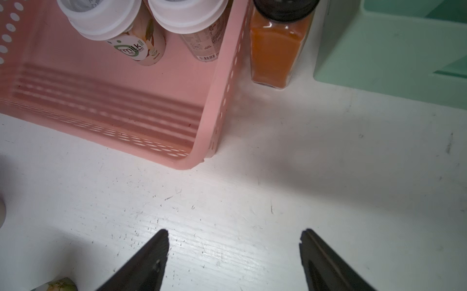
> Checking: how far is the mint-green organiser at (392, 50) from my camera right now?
125 mm.
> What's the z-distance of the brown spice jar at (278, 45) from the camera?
126 mm.
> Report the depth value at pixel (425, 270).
161 mm.
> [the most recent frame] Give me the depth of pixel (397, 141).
174 mm.
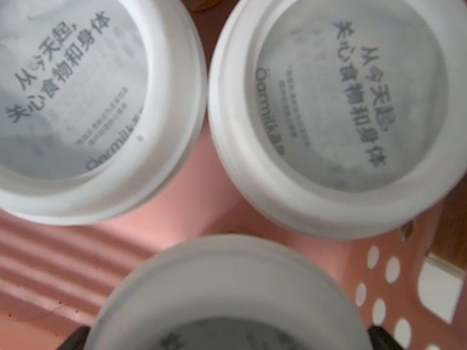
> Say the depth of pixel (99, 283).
158 mm.
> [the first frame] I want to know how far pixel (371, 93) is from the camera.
183 mm.
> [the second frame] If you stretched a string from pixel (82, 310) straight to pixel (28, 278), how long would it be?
29 mm.
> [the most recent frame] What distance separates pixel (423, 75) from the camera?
82 mm.
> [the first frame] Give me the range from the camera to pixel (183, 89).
204 mm.
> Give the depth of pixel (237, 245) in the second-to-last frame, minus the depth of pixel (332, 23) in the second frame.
101 mm.
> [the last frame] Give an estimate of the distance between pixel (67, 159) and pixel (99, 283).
95 mm.
